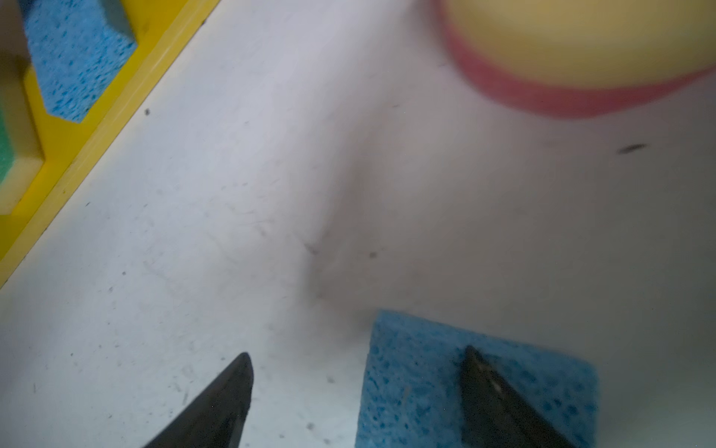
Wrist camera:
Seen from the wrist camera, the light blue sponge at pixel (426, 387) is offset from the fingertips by 2.6 centimetres to the right.
